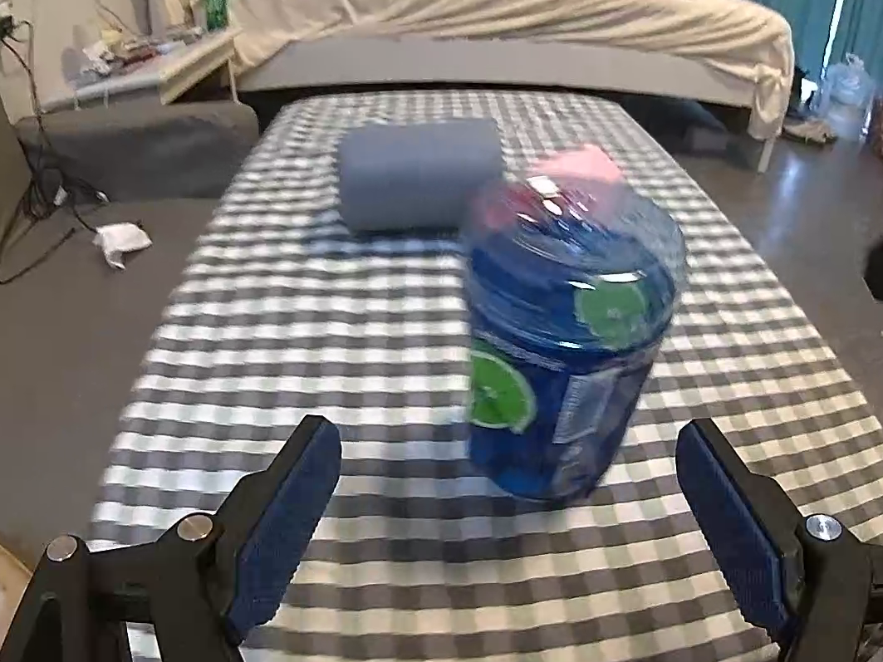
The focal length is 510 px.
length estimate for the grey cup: 9.9cm.
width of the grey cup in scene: 6.9cm.
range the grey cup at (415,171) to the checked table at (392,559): 21.4cm.
